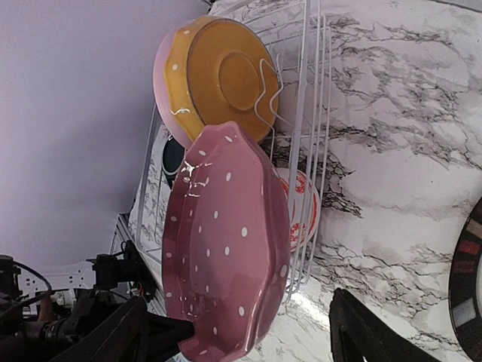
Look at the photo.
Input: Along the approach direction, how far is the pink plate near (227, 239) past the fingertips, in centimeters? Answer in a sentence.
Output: Projected onto the approach axis, the distance from the fingertips to the pink plate near (227, 239) comes to 9.4 cm.
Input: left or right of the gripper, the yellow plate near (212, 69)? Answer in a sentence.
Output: The side of the gripper that the yellow plate near (212, 69) is on is the left.
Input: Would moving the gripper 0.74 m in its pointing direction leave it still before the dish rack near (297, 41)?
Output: no
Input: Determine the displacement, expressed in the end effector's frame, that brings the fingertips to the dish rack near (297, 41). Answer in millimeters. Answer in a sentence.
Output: The fingertips will meet the dish rack near (297, 41) after a gripper-frame move of 102 mm to the right, 121 mm up and 384 mm forward.
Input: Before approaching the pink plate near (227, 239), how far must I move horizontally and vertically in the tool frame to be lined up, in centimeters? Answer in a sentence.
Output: The in-plane displacement from the gripper axis to the pink plate near (227, 239) amounts to 0.8 cm to the left and 4.2 cm down.
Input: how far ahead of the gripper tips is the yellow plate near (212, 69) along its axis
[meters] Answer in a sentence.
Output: Ignoring sideways offset, the yellow plate near (212, 69) is ahead of the fingertips along the gripper's axis by 0.242 m.
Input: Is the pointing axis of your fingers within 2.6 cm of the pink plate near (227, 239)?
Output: no
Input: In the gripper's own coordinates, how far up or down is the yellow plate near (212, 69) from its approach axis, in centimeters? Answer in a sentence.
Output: In the gripper's frame, the vertical correction needed to align with the yellow plate near (212, 69) is 7.5 cm up.
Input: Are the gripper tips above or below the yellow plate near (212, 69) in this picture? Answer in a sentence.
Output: In the picture, the gripper tips are below the yellow plate near (212, 69).
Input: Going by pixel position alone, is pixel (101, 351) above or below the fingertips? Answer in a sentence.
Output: In the image, pixel (101, 351) is below the fingertips.
